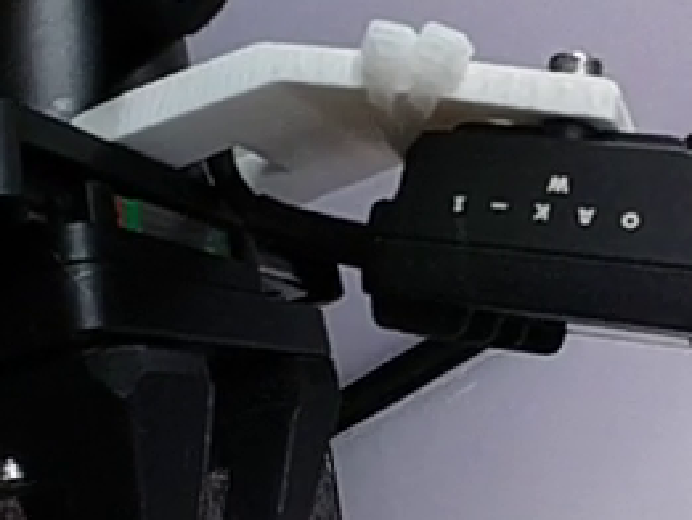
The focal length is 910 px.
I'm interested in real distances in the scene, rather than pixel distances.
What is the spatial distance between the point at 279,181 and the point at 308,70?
0.093ft

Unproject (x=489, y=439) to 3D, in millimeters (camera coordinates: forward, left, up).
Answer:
(846, -136, -170)

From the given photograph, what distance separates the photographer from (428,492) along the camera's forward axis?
0.849 metres

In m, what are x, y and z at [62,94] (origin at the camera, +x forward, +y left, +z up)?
(0.134, 0.044, 0.026)

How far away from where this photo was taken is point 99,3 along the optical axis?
142 millimetres

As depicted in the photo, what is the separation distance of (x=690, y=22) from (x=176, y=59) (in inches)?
27.09

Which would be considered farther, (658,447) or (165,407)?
(658,447)

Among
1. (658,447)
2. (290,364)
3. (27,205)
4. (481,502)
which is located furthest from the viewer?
(481,502)

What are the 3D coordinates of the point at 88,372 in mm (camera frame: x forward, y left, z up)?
(109, 32, -14)

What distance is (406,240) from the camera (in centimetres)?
11.2

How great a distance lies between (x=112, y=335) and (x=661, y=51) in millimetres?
735

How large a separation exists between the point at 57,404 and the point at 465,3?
0.634 m

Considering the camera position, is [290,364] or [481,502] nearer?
[290,364]

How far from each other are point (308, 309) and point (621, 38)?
65.8cm

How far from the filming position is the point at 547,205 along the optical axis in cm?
10.5

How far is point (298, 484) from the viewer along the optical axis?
0.151 metres

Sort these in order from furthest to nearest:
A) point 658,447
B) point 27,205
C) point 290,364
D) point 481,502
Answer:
point 481,502 → point 658,447 → point 290,364 → point 27,205

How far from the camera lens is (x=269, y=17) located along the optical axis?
67.5 centimetres

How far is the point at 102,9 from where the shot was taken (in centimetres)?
14.3

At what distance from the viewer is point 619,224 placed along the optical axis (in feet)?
0.333

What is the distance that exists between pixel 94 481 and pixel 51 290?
0.083 feet

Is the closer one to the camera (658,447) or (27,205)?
(27,205)

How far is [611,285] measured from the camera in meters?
0.102
